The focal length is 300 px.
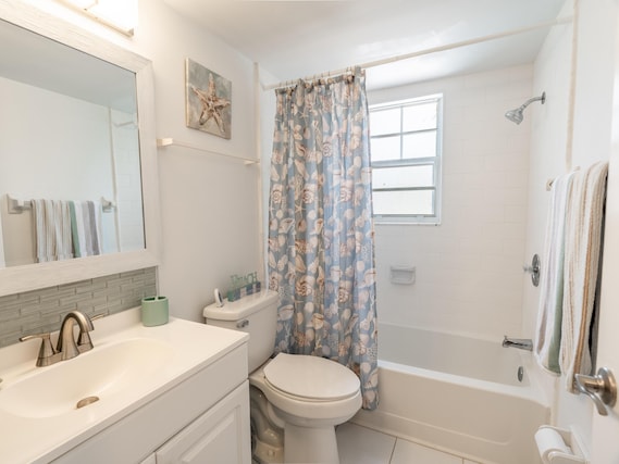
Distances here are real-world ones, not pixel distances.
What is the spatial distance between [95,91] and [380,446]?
2230 millimetres

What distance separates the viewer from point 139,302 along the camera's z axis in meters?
1.26

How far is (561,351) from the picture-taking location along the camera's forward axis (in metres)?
0.99

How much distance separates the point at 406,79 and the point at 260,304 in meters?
1.97

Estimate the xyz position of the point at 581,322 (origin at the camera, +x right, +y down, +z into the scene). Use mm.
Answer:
(768, 256, 891)

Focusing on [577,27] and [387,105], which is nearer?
[577,27]

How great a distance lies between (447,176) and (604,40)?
129 centimetres

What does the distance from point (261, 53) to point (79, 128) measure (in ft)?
3.94

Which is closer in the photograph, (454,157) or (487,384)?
(487,384)

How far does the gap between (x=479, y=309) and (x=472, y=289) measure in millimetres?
150

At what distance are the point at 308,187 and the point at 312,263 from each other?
0.47 metres

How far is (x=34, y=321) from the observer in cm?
93

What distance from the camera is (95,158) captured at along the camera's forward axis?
1.09 meters

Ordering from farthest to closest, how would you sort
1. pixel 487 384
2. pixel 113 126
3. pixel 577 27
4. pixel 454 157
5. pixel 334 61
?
pixel 454 157
pixel 334 61
pixel 487 384
pixel 577 27
pixel 113 126

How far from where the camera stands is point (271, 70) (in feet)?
6.79

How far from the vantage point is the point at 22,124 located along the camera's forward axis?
907 millimetres

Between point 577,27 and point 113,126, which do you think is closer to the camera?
point 113,126

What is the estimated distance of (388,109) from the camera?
2.57m

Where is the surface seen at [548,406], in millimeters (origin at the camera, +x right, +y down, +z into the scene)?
(1115, 819, 1464)

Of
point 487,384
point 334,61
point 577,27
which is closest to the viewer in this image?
point 577,27

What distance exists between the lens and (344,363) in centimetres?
186

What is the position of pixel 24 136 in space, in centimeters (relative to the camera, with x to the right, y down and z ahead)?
(-91, -31, 91)

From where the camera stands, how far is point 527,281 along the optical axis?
210cm
